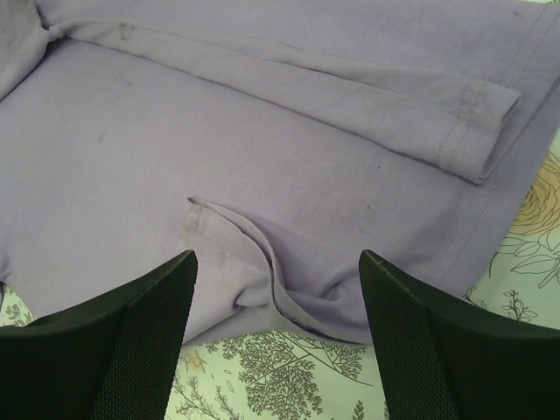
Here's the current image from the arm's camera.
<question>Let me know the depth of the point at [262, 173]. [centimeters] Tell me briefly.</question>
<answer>Seen from the camera, the point at [262, 173] lies at a depth of 22.9 centimeters.</answer>
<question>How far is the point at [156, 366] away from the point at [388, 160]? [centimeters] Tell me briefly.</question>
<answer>The Euclidean distance from the point at [156, 366] to the point at [388, 160] measures 15.1 centimeters.</answer>
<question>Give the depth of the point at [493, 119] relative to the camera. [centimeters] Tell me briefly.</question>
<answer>The point at [493, 119] lies at roughly 14.8 centimeters from the camera.</answer>
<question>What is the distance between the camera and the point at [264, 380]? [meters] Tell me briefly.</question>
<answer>The point at [264, 380] has a depth from the camera of 0.221 meters.</answer>
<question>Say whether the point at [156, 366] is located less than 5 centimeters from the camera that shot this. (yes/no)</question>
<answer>no</answer>
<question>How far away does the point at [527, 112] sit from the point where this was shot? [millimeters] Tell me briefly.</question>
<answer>The point at [527, 112] is at a depth of 160 millimeters.</answer>
